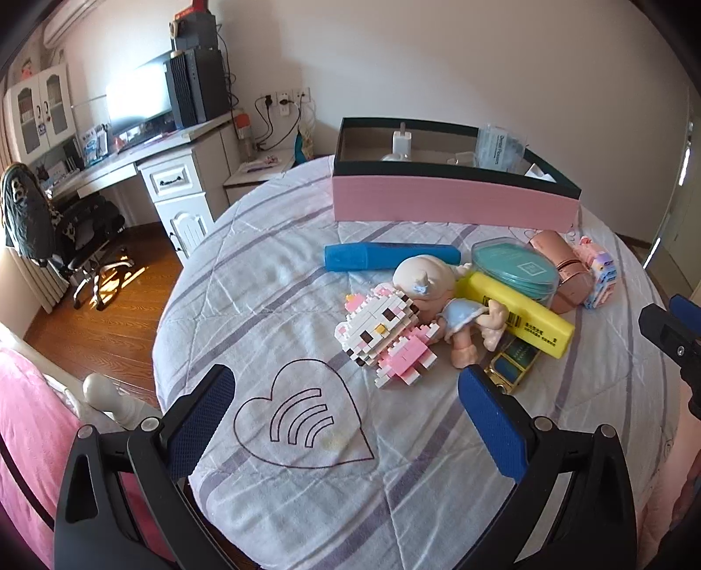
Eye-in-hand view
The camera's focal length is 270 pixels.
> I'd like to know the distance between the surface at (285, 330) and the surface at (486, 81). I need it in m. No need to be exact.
1.57 m
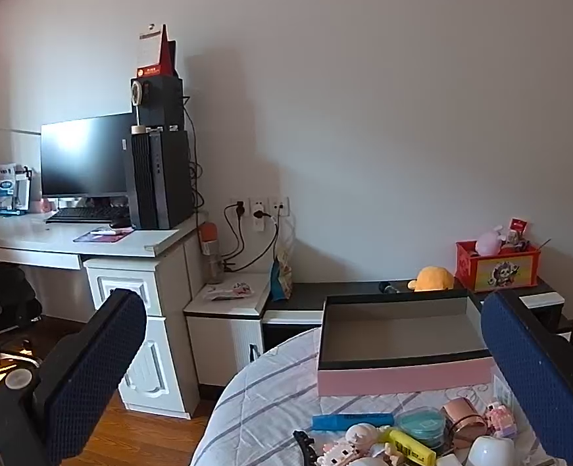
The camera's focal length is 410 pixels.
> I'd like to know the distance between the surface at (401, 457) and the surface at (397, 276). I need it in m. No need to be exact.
1.42 m
